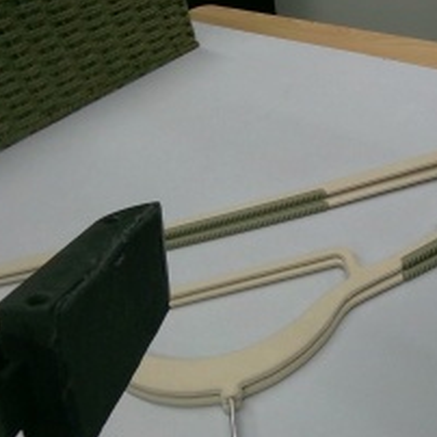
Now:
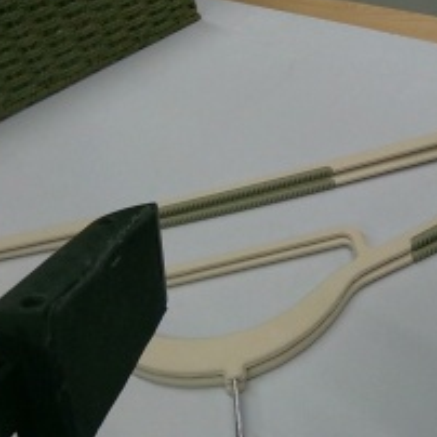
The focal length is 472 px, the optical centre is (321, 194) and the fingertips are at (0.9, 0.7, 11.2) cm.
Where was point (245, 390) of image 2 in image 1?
[240, 409]
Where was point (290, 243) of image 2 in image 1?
[283, 265]
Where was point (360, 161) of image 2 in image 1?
[353, 182]
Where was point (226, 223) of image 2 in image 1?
[221, 246]
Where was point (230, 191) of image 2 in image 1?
[225, 215]
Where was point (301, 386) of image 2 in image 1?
[296, 403]
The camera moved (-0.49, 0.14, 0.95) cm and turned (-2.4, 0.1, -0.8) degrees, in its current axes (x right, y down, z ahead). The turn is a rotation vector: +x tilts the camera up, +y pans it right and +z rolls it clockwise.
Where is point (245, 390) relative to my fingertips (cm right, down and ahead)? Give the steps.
Same point in image 1: (240, 409)
Lens distortion: small
Corrected for the turn = (240, 409) rotated by (2.4, -0.1, 0.8) degrees = (238, 384)
Disparity in x = 238 − 245 = -7 px, too small to triangulate
Depth by eye ≈ 20.9 cm
Right of the camera = (x − centre x) × depth / focal length = (245 − 321) × 20.9 / 472 = -3.4 cm
Down from the camera = (y − centre y) × depth / focal length = (390 − 194) × 20.9 / 472 = 8.7 cm
From the fingertips = (right, down, depth) − fingertips = (-3.4, 8.7, 20.9) − (0.9, 0.7, 11.2) = (-4.3, 8.0, 9.7) cm
If I closed now, would that point be between the fingertips? no
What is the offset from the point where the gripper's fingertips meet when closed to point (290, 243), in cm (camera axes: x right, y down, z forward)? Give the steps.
Same point in image 1: (283, 265)
Lens distortion: small
Corrected for the turn = (283, 265) rotated by (2.4, -0.1, 0.8) degrees = (282, 244)
Disparity in x = 282 − 290 = -8 px, too small to triangulate
Depth by eye ≈ 26.6 cm
Right of the camera = (x − centre x) × depth / focal length = (290 − 321) × 26.6 / 472 = -1.7 cm
Down from the camera = (y − centre y) × depth / focal length = (243 − 194) × 26.6 / 472 = 2.8 cm
From the fingertips = (right, down, depth) − fingertips = (-1.7, 2.8, 26.6) − (0.9, 0.7, 11.2) = (-2.6, 2.1, 15.4) cm
If I closed now, would that point be between the fingertips? no
